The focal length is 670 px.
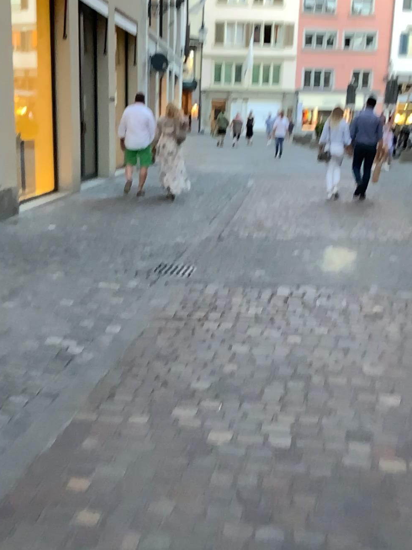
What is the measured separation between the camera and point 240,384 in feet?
11.1

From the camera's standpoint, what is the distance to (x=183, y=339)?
13.4 ft

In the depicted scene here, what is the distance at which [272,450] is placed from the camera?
8.92 feet

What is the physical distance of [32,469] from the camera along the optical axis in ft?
8.32

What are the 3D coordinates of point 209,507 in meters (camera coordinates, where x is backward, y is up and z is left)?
(-2.29, -0.78, -0.01)

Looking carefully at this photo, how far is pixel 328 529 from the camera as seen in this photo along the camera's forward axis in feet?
7.23

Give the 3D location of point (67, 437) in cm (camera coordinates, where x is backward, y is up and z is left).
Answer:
(-280, -68, 58)

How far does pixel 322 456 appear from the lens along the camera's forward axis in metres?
2.70

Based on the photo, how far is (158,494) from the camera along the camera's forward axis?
2.37 meters

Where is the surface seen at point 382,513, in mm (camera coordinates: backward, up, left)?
(-2307, -806, -596)

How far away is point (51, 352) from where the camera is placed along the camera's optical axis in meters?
3.88

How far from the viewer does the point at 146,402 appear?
10.3ft
